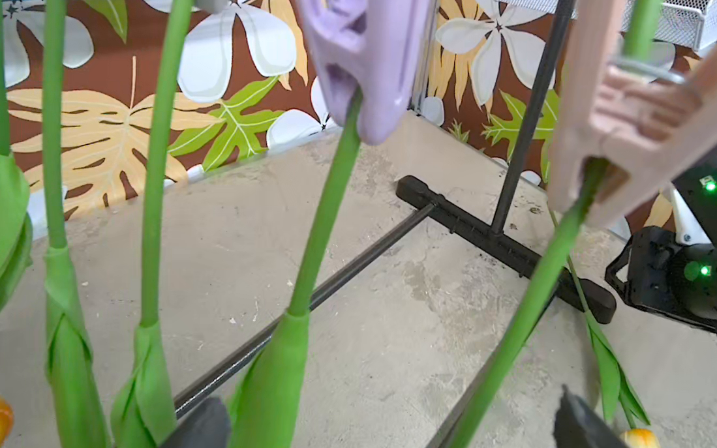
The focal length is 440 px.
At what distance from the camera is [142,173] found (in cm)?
62.8

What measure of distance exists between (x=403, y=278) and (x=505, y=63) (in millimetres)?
425

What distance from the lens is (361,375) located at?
0.442 meters

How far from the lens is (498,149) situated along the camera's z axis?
2.662 ft

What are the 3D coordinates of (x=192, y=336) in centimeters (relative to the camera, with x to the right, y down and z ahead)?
(-16.1, 10.0, 46.4)

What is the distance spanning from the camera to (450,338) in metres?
0.477

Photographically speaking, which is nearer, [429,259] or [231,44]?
[429,259]

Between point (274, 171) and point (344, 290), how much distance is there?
0.792 feet

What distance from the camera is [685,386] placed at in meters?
0.450

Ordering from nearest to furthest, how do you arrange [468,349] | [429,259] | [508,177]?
1. [468,349]
2. [508,177]
3. [429,259]

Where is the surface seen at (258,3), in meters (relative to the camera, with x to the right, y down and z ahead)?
(-0.136, -0.288, 0.594)

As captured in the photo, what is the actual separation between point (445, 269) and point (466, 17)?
0.461 meters

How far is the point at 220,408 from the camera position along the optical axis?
3.90 inches

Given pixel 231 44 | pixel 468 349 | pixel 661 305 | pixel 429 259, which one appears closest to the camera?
pixel 661 305

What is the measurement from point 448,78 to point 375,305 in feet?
1.695

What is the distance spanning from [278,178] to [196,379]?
301 mm

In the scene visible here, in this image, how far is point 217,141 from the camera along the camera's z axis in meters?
0.676

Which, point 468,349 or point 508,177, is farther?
point 508,177

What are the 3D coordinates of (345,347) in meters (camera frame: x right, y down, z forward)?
(-0.010, 0.115, 0.463)

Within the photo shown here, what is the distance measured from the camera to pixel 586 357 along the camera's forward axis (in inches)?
18.42

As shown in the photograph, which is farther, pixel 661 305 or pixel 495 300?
pixel 495 300

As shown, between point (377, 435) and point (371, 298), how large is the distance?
0.466 ft

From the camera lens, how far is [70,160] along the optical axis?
0.559 meters
